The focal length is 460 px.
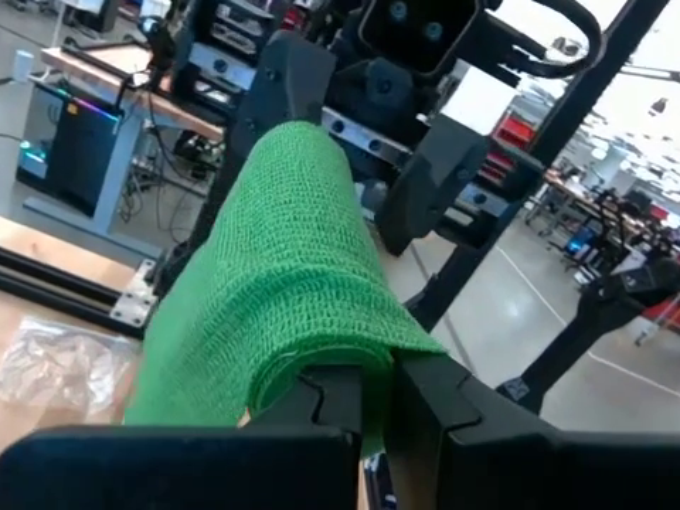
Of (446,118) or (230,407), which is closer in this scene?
(230,407)

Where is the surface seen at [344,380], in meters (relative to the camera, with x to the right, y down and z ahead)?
(0.001, 0.020, 0.072)

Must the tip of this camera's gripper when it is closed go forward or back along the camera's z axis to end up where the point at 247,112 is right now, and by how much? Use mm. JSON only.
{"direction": "forward", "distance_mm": 94}

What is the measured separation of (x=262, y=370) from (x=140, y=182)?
9.849ft

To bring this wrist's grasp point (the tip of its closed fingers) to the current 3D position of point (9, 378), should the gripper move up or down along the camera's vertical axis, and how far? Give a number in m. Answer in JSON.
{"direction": "down", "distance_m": 0.134}

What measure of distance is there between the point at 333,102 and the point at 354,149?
0.024 metres

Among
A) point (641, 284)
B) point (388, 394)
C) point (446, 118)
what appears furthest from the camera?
point (641, 284)

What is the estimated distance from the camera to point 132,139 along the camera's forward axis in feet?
6.998

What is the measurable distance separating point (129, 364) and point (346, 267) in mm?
657

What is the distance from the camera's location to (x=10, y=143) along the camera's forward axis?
2567 millimetres

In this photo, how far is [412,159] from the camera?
20.5 cm

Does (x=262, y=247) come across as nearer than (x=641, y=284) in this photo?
Yes

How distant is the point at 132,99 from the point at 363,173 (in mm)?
2070

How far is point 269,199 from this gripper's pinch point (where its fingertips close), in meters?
0.043

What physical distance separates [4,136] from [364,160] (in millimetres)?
3172

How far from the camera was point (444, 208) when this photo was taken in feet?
0.683

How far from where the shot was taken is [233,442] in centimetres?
3.4

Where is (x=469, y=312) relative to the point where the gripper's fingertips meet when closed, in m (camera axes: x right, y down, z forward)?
(1.040, 0.446, 3.656)

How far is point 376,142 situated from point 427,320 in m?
0.541

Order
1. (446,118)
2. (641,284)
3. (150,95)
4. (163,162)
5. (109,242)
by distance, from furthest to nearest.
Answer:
(163,162) > (109,242) > (150,95) > (641,284) > (446,118)

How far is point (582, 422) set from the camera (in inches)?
122.66

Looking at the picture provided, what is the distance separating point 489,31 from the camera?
215mm

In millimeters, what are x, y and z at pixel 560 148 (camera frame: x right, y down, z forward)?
(286, -139, 609)

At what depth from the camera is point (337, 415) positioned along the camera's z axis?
61 mm

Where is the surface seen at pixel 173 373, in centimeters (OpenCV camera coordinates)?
(-3.6, 2.6, 9.8)

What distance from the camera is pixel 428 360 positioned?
8.1cm

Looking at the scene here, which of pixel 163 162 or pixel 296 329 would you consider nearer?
pixel 296 329
